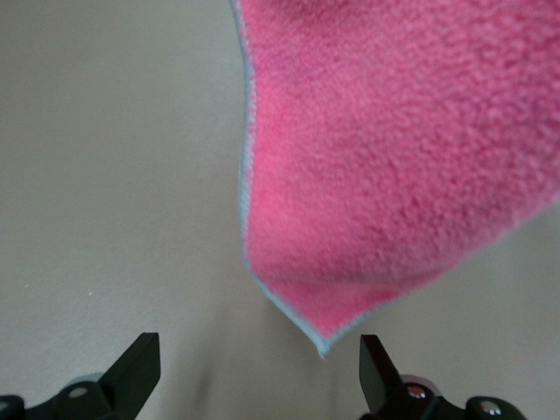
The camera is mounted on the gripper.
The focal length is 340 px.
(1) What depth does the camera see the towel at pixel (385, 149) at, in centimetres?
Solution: 11.0
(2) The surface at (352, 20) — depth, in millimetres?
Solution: 116
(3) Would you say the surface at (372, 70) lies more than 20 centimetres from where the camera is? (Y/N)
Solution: N
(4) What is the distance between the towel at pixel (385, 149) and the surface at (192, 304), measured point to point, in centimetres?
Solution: 20.4
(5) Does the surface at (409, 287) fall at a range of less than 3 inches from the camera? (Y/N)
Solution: N
